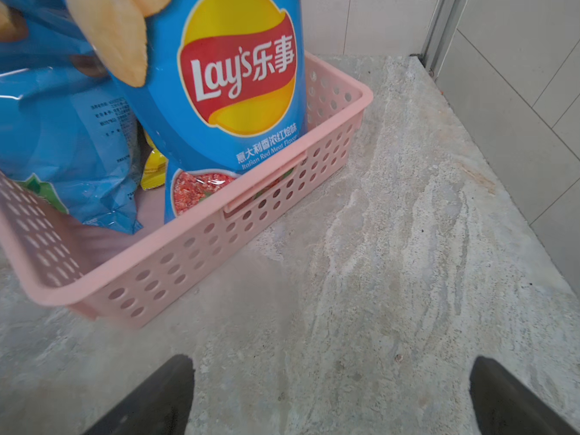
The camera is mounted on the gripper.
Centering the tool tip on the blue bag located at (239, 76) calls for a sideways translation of 57 millimetres to the left.
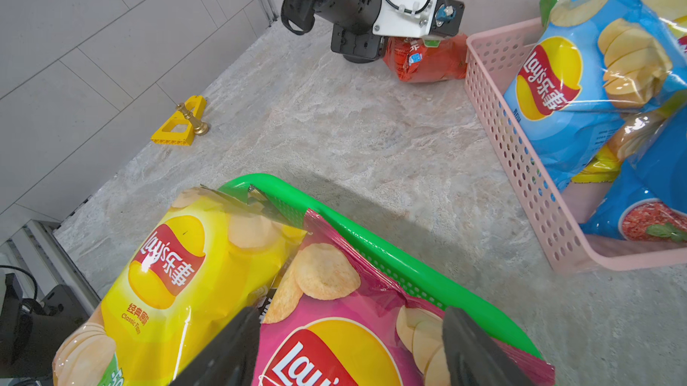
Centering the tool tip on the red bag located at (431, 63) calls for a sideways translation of 127 millimetres to the right.
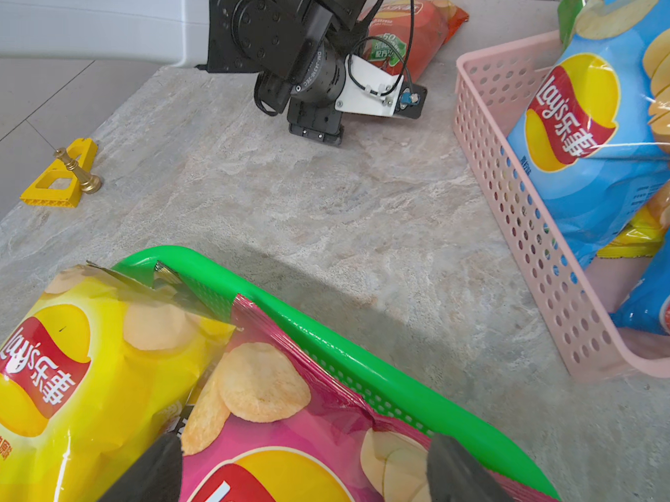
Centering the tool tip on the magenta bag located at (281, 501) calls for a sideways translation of 12 millimetres to the left.
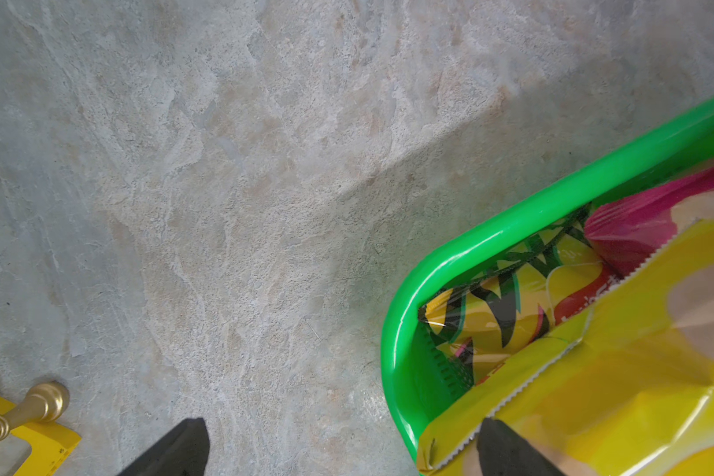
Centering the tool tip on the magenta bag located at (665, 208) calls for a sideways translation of 149 millimetres to the right.
